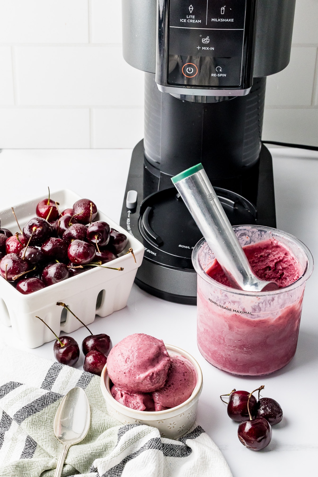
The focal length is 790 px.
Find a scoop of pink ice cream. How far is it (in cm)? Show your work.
Location: (138, 364)
Edges: (107, 370), (169, 357)
Size in the image = √((169 − 107)² + (370 − 357)²) = 63 px
True size ≈ 5.3 cm
Distance from the camera = focal length × true size / size in the image = 790 × 5.3 / 63 = 66.5 cm
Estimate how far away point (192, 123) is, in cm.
91.2
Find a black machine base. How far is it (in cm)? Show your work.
Location: (180, 226)
Edges: (136, 276), (272, 169)
Size in the image = √((272 − 136)² + (276 − 169)²) = 173 px
True size ≈ 18.7 cm
Distance from the camera = focal length × true size / size in the image = 790 × 18.7 / 173 = 85.4 cm
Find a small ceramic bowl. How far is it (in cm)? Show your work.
Location: (159, 419)
Edges: (107, 408), (197, 403)
Size in the image = √((197 − 107)² + (408 − 403)²) = 90 px
True size ≈ 7.4 cm
Distance from the camera = focal length × true size / size in the image = 790 × 7.4 / 90 = 65.0 cm
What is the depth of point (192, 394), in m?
0.655
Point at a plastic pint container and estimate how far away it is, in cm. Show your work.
Location: (249, 312)
Edges: (238, 374), (265, 228)
Size in the image = √((265 − 238)² + (374 − 228)²) = 148 px
True size ≈ 13.2 cm
Distance from the camera = focal length × true size / size in the image = 790 × 13.2 / 148 = 70.5 cm
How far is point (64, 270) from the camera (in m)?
0.738
